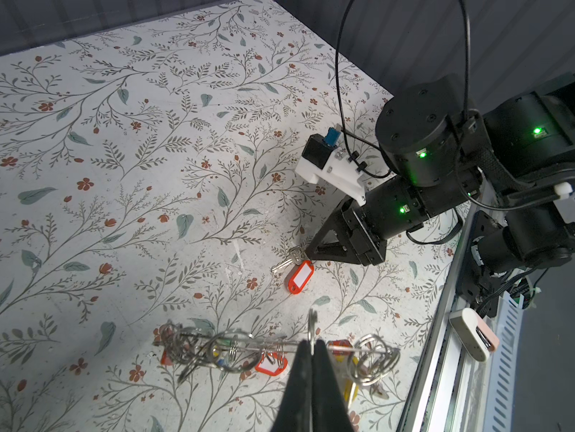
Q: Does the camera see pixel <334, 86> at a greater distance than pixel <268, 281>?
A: Yes
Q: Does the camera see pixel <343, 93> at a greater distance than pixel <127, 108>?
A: Yes
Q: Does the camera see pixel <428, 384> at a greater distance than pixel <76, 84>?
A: No
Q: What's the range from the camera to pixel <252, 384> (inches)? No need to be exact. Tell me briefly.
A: 10 inches from the camera.
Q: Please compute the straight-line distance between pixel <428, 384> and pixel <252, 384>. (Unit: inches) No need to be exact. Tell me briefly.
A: Straight line: 9 inches.
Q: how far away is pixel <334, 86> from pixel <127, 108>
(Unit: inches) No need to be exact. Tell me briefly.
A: Roughly 16 inches in a straight line.
